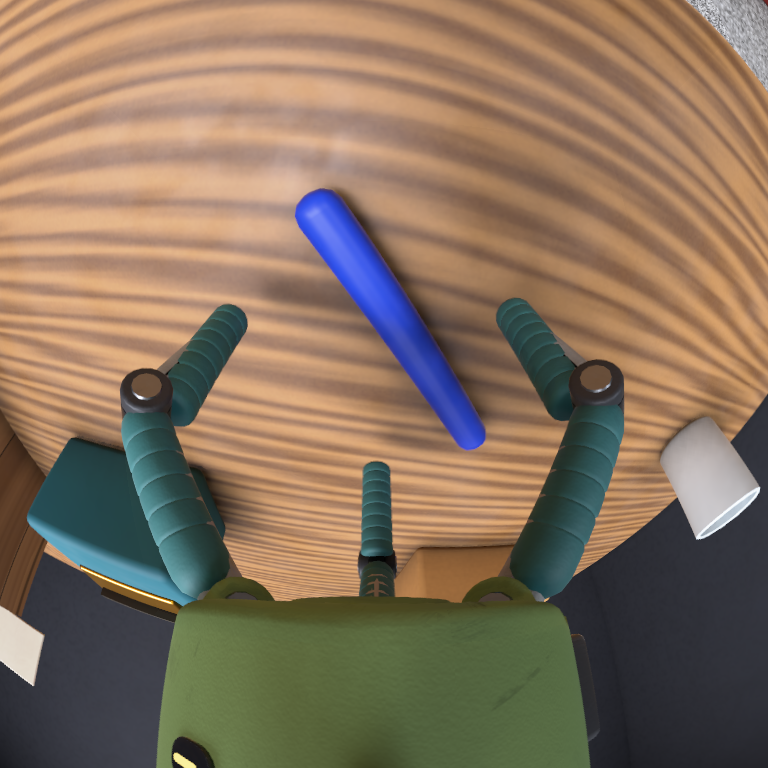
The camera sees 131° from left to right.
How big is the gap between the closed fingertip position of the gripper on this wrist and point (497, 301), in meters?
0.064

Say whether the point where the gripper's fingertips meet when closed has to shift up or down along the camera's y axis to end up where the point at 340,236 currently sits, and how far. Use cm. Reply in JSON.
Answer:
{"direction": "up", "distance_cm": 4.6}

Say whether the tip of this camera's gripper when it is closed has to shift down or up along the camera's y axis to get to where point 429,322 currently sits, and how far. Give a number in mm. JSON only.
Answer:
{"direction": "up", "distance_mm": 25}

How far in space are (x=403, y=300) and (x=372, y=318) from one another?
0.013 metres

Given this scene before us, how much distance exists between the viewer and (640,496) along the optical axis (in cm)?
27.4

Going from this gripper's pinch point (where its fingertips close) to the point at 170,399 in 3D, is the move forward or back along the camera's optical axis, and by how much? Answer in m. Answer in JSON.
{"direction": "back", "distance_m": 0.062}

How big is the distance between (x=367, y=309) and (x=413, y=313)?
18 millimetres

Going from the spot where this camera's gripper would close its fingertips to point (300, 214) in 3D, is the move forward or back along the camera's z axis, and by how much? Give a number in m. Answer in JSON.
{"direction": "back", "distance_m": 0.032}

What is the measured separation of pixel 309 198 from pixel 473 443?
13.8 cm

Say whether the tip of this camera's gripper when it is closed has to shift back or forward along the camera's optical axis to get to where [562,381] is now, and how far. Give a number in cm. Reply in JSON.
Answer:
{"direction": "back", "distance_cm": 5.7}

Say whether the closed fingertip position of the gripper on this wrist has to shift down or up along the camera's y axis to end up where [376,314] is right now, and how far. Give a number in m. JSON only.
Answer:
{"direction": "up", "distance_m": 0.023}

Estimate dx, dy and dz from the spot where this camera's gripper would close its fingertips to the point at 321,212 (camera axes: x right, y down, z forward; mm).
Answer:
(-16, -53, -33)

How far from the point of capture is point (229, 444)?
0.196 m

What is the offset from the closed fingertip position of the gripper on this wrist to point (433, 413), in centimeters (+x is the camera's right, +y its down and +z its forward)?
(3.1, 1.9, 5.0)

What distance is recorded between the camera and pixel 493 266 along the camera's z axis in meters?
0.127

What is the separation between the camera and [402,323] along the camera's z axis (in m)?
0.125

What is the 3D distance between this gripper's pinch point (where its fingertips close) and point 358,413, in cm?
5.3

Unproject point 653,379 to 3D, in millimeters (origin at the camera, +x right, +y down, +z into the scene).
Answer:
(175, -3, 168)

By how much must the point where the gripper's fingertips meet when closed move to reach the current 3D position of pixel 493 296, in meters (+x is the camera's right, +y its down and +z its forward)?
(0.052, -0.035, 0.006)

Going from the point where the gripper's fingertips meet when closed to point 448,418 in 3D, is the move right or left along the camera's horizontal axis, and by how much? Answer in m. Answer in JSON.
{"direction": "right", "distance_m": 0.035}
